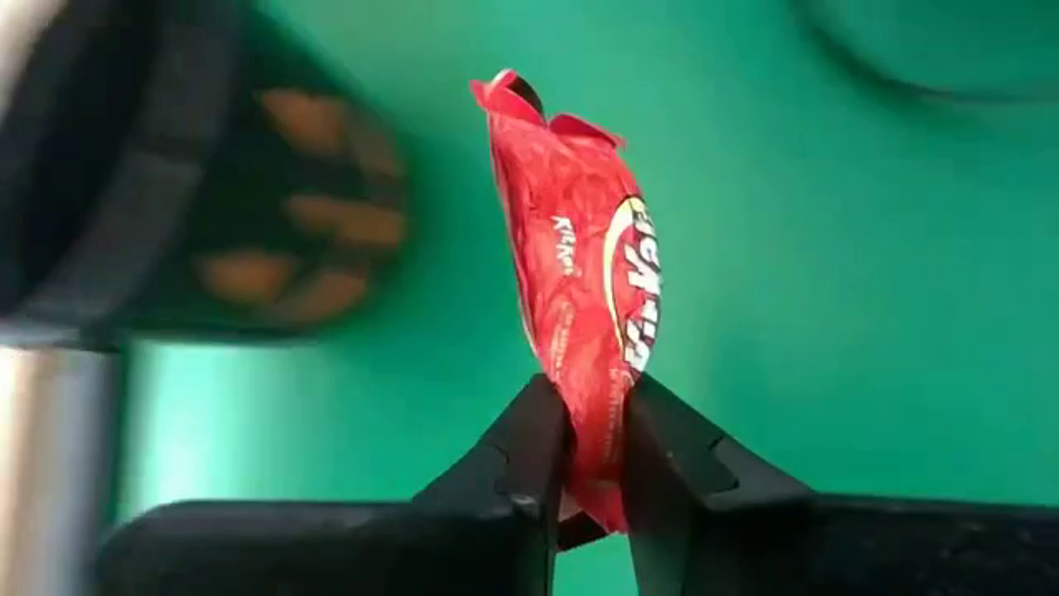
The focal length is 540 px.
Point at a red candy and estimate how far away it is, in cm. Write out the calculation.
Location: (575, 209)
Opposite edges: (521, 310), (658, 279)
Apparent span = √((658 - 521)² + (310 - 279)²) = 140 px
Physical span ≈ 2.4 cm
Depth = focal length · physical span / apparent span = 540 · 2.4 / 140 = 9.3 cm
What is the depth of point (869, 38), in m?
0.20
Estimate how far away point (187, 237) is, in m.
0.18
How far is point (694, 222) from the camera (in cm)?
22.3
